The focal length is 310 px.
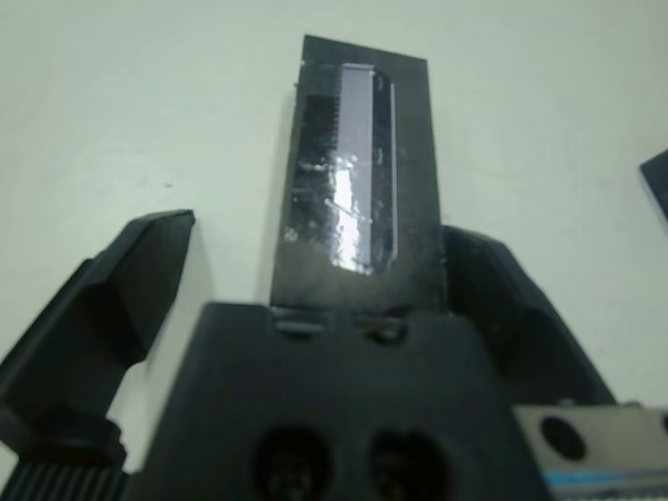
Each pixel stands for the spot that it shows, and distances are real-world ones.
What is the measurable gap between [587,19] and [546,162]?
6.18 inches

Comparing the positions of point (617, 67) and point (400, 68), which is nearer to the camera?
point (400, 68)

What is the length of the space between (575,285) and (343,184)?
4.45 inches

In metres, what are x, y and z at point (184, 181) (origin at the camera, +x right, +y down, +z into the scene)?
(-0.052, -0.028, 0.121)

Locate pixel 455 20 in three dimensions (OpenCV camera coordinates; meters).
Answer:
(0.083, -0.138, 0.182)

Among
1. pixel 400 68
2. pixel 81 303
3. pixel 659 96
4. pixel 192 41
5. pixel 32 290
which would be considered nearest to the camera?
pixel 81 303

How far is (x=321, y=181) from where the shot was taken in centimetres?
9.7

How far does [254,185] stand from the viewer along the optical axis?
12.5 cm

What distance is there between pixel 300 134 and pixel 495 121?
0.115 meters

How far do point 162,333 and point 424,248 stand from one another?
87 millimetres

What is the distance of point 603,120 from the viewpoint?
173 mm

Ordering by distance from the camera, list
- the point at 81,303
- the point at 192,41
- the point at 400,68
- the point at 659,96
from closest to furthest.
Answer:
the point at 81,303 → the point at 400,68 → the point at 192,41 → the point at 659,96

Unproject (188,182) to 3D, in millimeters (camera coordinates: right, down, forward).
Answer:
(-50, -27, 121)

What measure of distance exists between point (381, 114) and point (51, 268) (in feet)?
0.409

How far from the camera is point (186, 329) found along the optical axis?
0.336 ft

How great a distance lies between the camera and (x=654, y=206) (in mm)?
155

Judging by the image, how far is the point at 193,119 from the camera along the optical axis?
13.1 cm

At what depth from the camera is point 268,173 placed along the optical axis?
0.128 m

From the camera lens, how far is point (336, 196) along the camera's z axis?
9.5cm

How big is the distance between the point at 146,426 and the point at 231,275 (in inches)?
2.04

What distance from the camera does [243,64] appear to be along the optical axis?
146 mm

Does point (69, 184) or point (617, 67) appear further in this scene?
point (617, 67)

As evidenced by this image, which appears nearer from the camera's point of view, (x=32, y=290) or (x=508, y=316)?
(x=508, y=316)
